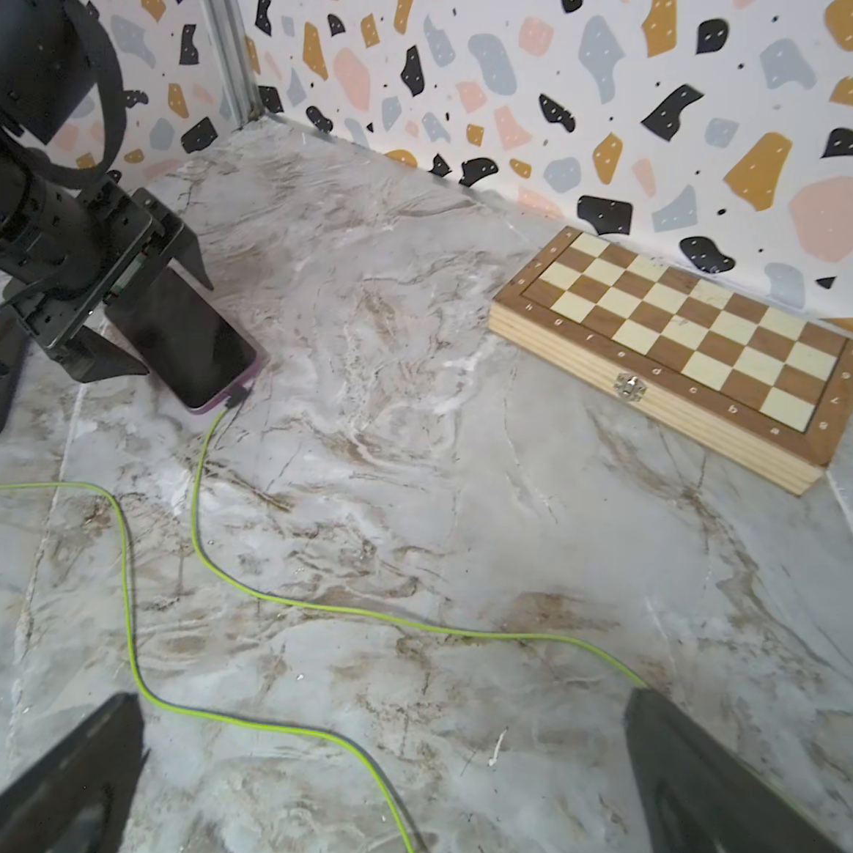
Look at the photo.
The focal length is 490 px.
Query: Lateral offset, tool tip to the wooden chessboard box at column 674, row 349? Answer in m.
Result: 0.204 meters to the right or so.
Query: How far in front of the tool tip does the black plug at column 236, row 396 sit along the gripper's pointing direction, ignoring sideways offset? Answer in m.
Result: 0.298 meters more.
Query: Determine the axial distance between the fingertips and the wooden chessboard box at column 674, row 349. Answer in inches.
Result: About 11.1 inches.
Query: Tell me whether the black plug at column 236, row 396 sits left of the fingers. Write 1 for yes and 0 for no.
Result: 1
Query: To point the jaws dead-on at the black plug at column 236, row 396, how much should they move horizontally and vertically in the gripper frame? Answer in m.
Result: The gripper should go 0.122 meters to the left and 0.060 meters down.
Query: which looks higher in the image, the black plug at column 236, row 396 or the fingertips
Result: The black plug at column 236, row 396 is higher in the image.
